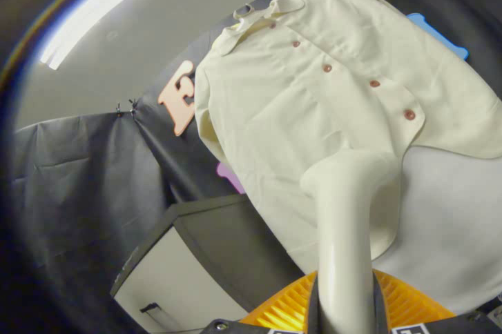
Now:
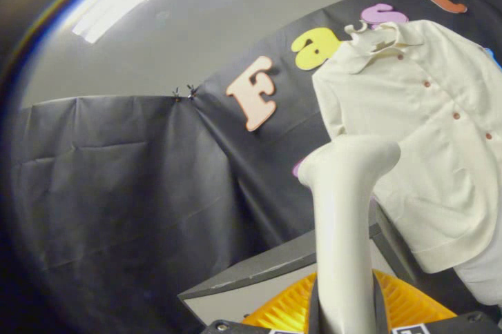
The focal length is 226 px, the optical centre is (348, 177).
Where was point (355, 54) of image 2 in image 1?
[229, 36]
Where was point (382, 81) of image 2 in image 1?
[250, 54]
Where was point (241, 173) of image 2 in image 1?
[173, 178]
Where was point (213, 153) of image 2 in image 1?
[148, 162]
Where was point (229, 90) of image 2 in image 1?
[160, 98]
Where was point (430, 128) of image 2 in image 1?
[294, 89]
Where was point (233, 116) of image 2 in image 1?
[164, 124]
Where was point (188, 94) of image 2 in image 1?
[130, 108]
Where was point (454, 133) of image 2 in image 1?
[323, 89]
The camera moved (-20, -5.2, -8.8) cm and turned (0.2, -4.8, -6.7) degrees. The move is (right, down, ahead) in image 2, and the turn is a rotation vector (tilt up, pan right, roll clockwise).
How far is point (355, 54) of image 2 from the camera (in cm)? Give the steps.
Same point in image 1: (229, 36)
Lens distortion: too large to triangulate
Depth by eye ≈ 45.0 cm
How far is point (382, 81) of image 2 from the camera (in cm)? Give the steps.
Same point in image 1: (250, 54)
Lens distortion: too large to triangulate
Depth by eye ≈ 44.6 cm
